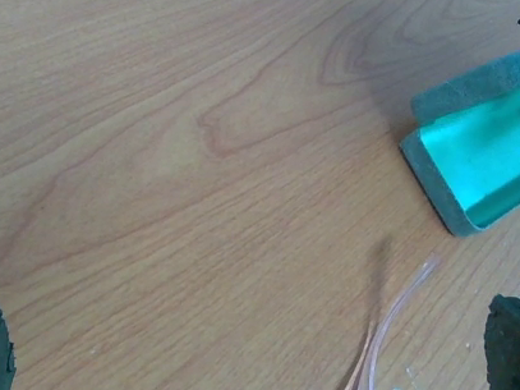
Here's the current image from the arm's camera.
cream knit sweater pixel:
Cream knit sweater not visible.
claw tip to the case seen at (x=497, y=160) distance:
27.7 cm.
